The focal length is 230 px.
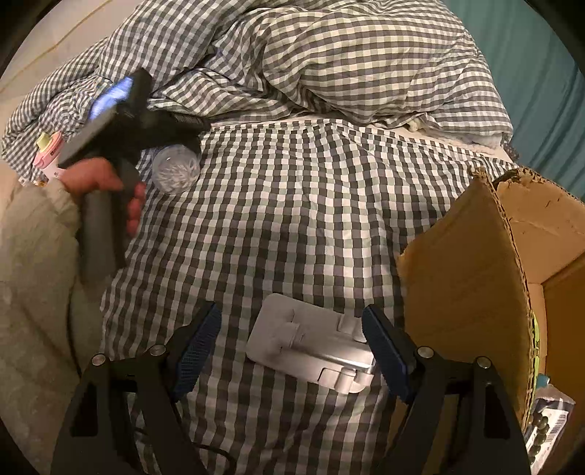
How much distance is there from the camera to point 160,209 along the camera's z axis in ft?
0.832

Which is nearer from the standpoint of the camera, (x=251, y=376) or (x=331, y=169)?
(x=251, y=376)

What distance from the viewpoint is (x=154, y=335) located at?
0.598 feet

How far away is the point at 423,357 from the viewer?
6.9cm

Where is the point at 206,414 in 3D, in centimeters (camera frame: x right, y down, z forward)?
(-7.7, 15.0, 14.8)

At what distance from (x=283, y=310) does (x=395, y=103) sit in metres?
0.308

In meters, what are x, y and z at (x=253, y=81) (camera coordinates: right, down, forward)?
(-0.063, -0.262, 0.288)

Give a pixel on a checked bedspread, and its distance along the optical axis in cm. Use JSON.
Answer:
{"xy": [292, 204], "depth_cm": 24.5}

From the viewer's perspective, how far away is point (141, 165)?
0.302 meters

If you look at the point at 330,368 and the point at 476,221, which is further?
the point at 330,368

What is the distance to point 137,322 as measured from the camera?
186 millimetres

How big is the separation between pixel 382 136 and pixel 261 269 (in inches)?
9.78

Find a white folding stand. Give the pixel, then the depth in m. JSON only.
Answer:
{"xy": [310, 346], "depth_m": 0.168}

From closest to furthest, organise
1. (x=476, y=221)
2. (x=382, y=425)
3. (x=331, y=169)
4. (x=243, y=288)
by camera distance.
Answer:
(x=476, y=221) < (x=382, y=425) < (x=243, y=288) < (x=331, y=169)

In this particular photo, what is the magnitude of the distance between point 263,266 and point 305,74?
0.247 meters

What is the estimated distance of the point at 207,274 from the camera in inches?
8.39

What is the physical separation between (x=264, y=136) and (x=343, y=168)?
0.130 m

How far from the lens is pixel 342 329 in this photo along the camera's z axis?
175mm

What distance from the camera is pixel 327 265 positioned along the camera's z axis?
21.2 centimetres

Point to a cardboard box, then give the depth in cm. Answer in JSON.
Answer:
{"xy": [475, 273], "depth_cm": 7.9}
